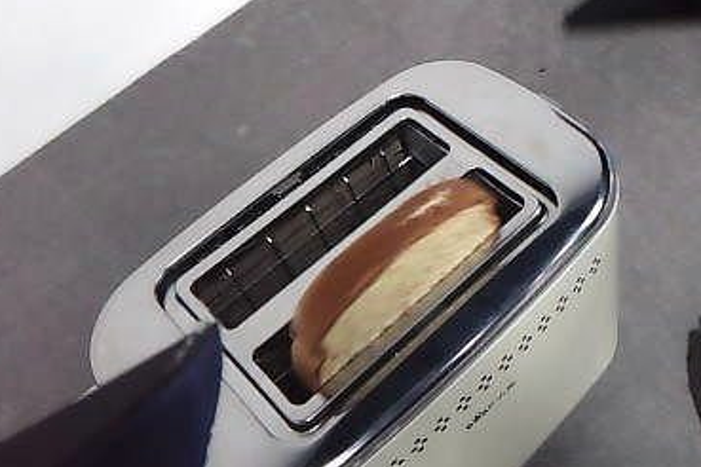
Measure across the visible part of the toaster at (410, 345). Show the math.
True span ≈ 21.3 cm
Opposite edges: (256, 173), (519, 465)
Span in pixels = √((519 − 256)² + (465 − 173)²) = 393 px
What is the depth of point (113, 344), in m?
0.395
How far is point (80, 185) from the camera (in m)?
0.709
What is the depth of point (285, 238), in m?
0.443
